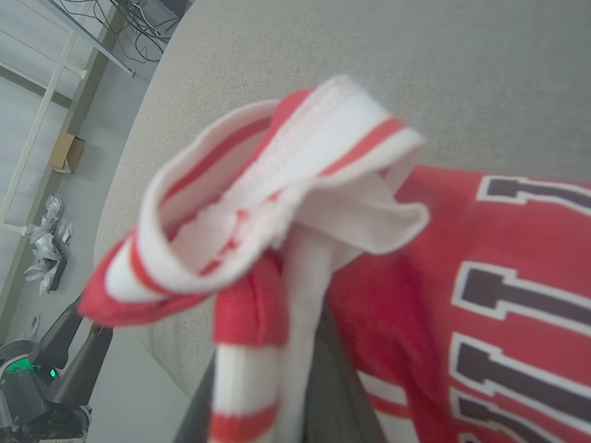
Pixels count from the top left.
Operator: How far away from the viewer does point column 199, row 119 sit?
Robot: 30.5 cm or so.
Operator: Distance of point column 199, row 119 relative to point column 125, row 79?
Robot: It's about 171.0 cm.
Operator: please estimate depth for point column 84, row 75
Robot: The depth is 185.3 cm.
